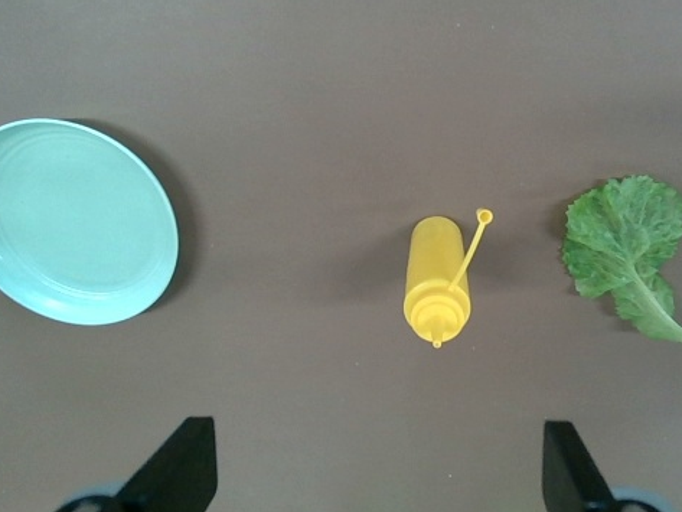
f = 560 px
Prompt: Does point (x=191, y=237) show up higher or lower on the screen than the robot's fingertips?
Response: higher

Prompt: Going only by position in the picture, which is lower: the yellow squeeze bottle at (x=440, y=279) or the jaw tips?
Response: the jaw tips

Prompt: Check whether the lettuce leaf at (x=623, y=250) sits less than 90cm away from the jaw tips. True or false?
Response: true

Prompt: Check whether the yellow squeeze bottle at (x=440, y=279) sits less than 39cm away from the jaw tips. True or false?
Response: true

